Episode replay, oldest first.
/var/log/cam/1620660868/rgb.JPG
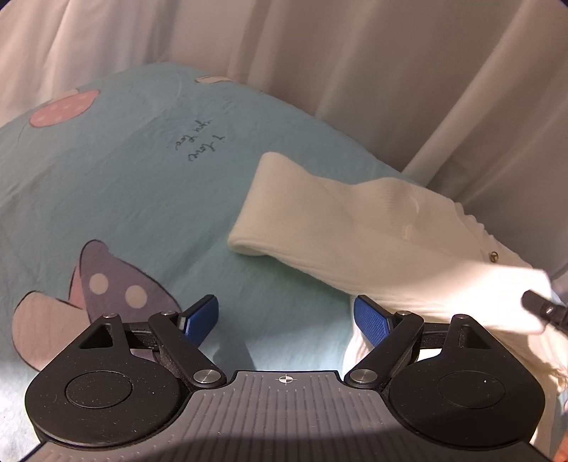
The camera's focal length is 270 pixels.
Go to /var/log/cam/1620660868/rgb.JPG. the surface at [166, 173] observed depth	227 millimetres
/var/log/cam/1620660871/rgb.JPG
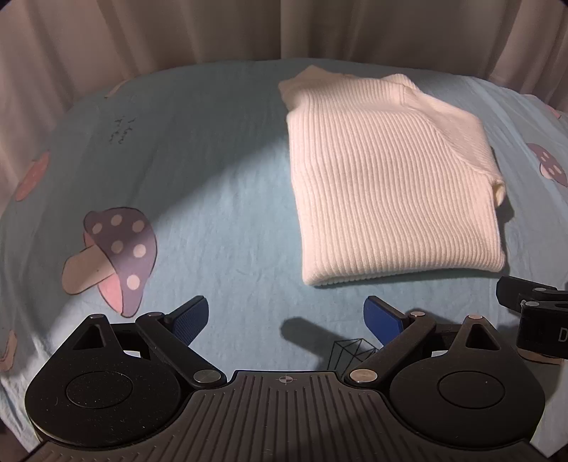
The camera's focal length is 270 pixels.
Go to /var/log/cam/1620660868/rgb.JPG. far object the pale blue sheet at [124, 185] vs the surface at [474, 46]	the surface at [474, 46]
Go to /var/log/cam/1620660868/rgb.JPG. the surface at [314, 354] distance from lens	161 millimetres
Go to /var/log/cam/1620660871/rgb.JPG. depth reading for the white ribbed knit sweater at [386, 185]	197 millimetres
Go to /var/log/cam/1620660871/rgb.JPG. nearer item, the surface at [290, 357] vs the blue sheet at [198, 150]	the surface at [290, 357]
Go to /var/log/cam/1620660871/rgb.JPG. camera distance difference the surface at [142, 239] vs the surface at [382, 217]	51 millimetres
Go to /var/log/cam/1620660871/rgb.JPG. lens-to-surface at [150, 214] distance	253 millimetres
